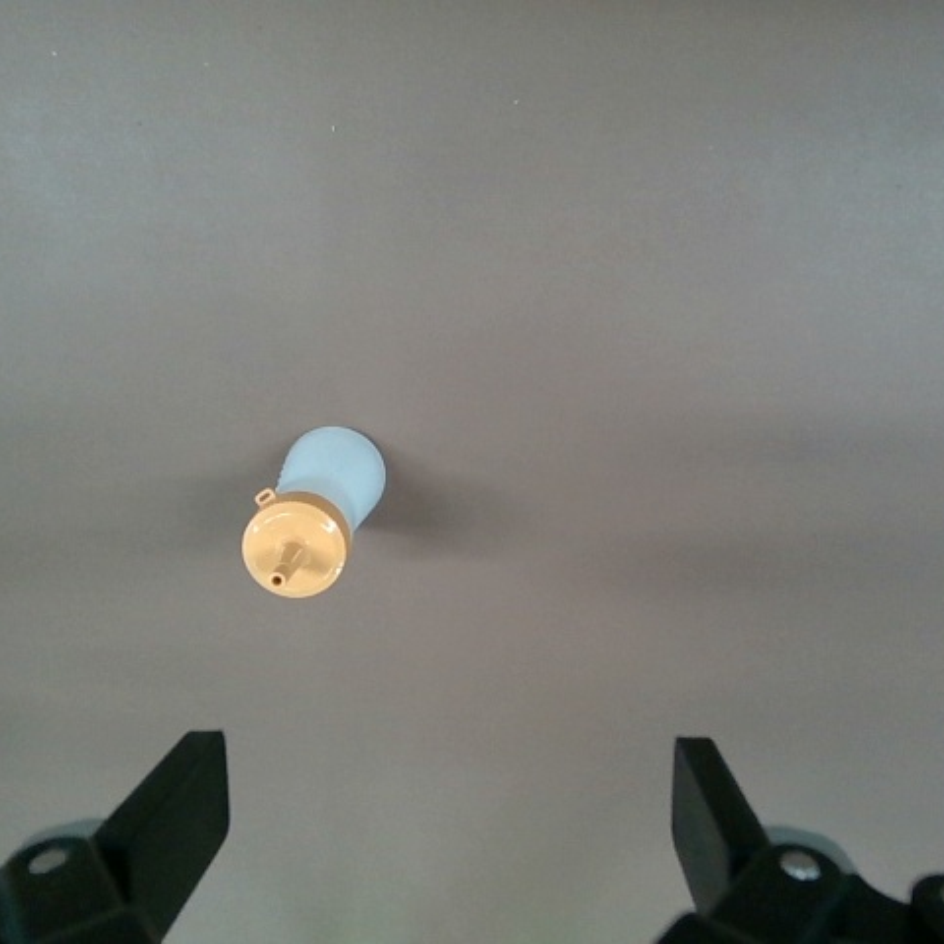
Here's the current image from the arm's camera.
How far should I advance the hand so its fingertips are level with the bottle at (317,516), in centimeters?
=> approx. 22.8cm
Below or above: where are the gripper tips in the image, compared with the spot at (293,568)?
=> below
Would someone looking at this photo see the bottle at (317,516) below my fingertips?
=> no
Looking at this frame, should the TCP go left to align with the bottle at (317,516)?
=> yes
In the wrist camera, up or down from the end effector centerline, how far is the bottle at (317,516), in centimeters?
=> up by 1.3cm
